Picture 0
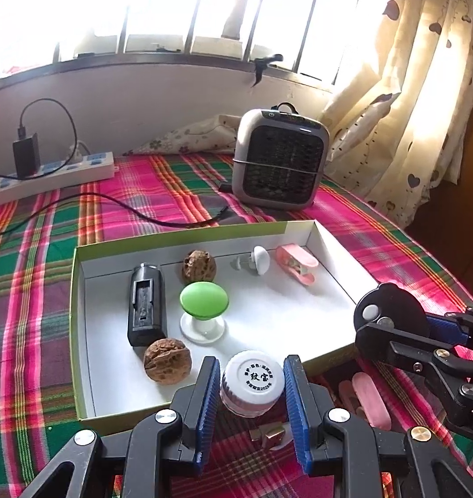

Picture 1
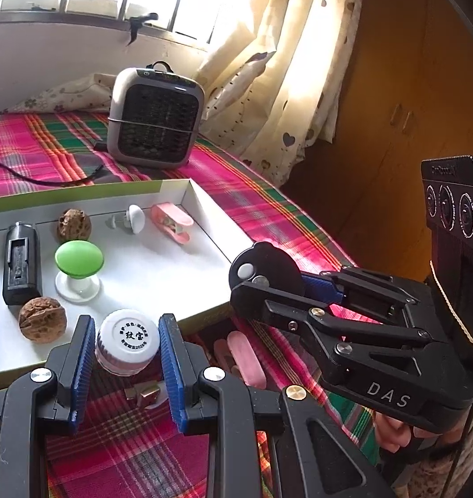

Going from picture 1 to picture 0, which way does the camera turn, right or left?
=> left
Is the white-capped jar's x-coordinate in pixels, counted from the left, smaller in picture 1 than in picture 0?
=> yes
